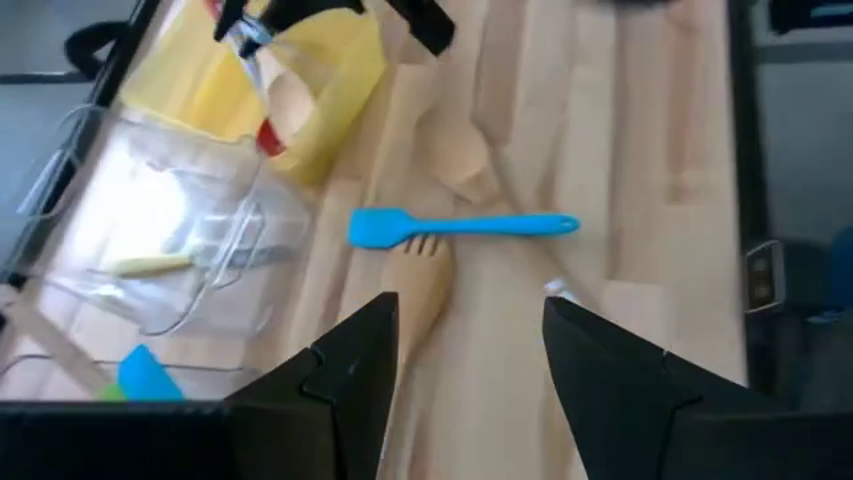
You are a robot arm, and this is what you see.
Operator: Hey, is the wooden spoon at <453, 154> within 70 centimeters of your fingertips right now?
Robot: yes
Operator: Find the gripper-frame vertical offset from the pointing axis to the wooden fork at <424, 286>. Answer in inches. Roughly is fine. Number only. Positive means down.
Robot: 4
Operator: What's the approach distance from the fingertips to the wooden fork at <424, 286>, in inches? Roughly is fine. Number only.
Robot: 10
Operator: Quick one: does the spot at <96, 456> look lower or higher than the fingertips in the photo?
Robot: lower
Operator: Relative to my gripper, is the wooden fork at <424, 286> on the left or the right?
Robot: left
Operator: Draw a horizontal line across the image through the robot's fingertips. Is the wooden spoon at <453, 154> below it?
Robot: no
